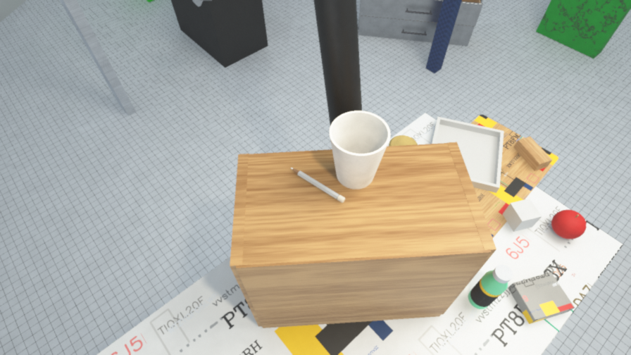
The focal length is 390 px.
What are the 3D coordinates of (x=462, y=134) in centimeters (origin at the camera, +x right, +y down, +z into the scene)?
(39.9, -11.8, 105.0)

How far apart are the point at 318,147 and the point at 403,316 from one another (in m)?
1.449

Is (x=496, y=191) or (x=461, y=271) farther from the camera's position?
(x=496, y=191)

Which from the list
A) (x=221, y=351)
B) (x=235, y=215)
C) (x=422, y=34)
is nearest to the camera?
(x=235, y=215)

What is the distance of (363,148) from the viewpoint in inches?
23.84

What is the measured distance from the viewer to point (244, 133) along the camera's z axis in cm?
219.7

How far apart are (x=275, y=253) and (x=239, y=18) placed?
7.164ft

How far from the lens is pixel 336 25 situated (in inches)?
21.91

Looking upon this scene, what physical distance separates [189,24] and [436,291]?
8.345ft

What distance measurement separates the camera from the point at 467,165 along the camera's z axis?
98.6cm

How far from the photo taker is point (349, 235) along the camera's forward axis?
1.803ft

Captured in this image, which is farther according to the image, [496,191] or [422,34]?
[422,34]

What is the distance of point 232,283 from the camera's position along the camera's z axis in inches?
32.09

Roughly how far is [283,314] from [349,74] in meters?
0.435

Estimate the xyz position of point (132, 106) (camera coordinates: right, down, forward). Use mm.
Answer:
(-1077, -420, 2266)

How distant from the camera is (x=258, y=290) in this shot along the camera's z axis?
1.951ft

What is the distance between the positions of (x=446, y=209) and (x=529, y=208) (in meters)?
0.397

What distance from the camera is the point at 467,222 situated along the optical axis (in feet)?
1.835

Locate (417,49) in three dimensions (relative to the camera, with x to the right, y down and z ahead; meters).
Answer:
(0.699, -0.872, 2.633)

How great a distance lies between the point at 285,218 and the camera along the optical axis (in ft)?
1.864

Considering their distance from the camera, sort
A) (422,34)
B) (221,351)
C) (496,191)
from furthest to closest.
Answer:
(422,34)
(496,191)
(221,351)

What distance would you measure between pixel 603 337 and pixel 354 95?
1.576 m

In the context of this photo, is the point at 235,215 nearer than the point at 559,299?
Yes
